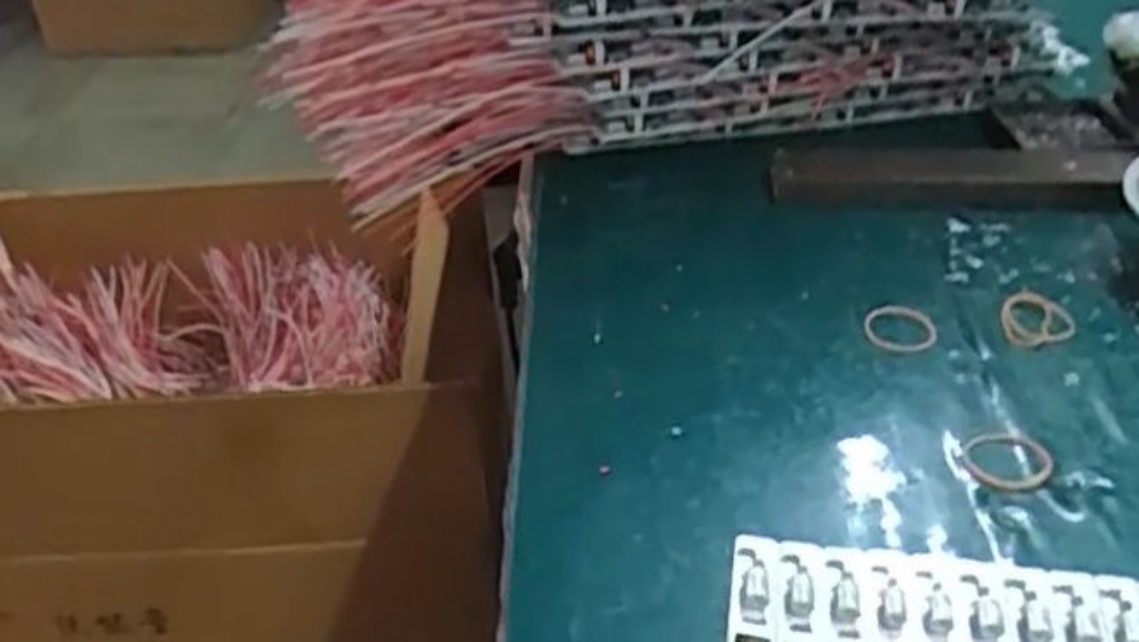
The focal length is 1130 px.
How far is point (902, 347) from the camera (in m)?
0.488
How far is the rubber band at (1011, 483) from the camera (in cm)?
41.9
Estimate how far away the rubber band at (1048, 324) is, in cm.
49.1
